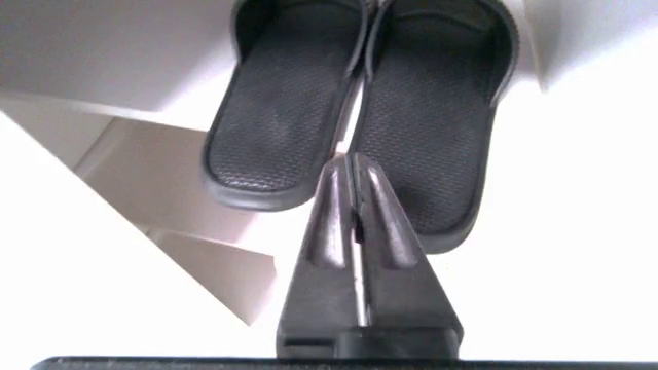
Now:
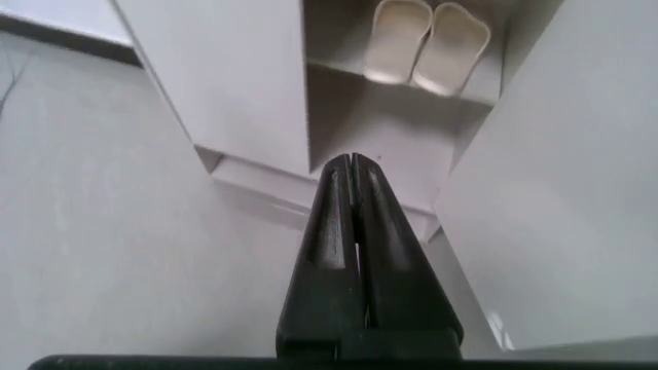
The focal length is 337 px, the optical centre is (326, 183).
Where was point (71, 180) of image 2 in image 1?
out of view
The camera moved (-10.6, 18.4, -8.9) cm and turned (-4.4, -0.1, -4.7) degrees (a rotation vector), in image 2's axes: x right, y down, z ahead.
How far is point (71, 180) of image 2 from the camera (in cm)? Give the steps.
In image 1: out of view, so can't triangulate
Depth by eye ≈ 84.0 cm
